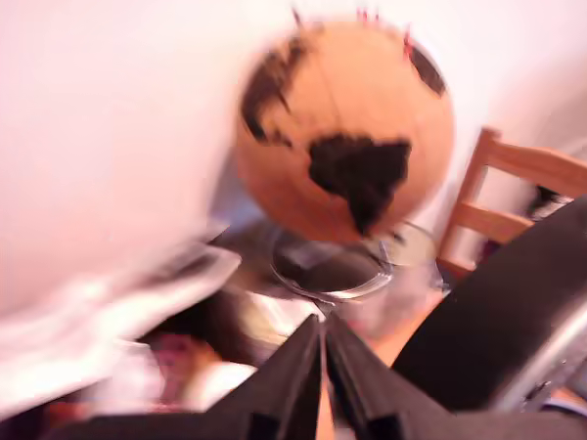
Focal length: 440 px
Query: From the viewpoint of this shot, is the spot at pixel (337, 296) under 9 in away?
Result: no
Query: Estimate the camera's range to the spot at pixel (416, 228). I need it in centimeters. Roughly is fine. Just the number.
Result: 68
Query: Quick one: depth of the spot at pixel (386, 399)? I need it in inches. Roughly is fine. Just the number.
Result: 3
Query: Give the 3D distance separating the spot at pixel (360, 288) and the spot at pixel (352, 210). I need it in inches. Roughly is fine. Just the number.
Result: 6
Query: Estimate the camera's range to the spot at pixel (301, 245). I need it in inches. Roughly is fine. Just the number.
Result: 26
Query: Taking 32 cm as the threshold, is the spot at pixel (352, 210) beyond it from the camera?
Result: yes
